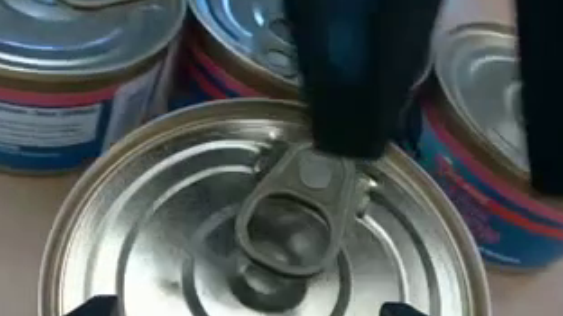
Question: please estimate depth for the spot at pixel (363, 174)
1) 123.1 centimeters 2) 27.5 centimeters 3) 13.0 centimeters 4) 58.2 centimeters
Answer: 3

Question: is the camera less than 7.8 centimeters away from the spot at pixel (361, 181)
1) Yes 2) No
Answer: 2

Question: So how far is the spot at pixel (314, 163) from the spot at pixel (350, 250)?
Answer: 2.0 centimeters

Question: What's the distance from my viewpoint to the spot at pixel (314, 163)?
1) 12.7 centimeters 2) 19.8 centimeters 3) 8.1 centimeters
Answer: 1

